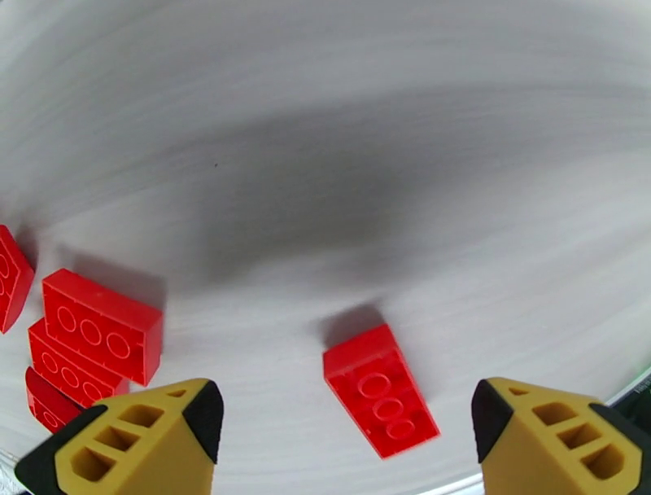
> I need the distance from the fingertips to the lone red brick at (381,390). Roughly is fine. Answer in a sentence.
Measured from the fingertips, the lone red brick at (381,390) is 4 centimetres away.
